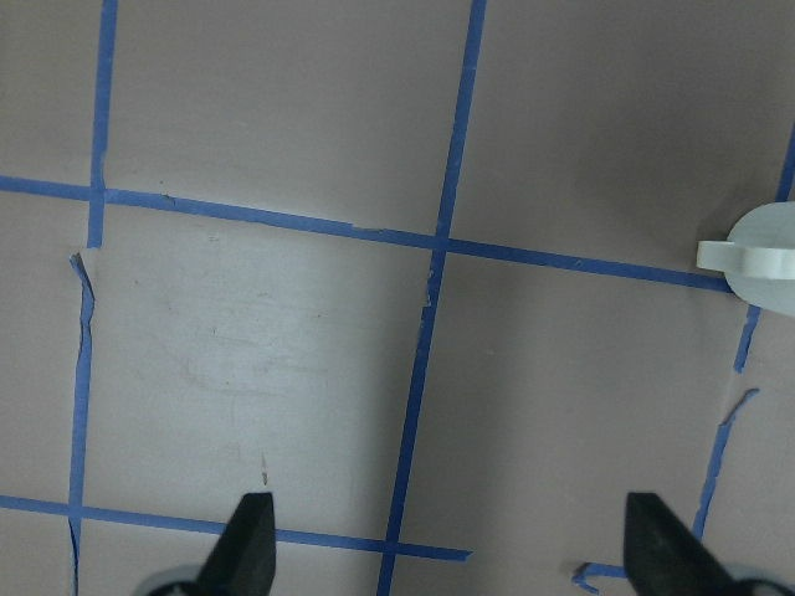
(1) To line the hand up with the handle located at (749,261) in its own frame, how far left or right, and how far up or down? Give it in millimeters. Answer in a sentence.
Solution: The in-plane displacement from the gripper axis to the handle located at (749,261) amounts to 197 mm to the right and 59 mm up.
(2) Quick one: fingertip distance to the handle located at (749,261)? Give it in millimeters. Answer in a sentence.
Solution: The handle located at (749,261) lies roughly 285 mm from the fingertips.
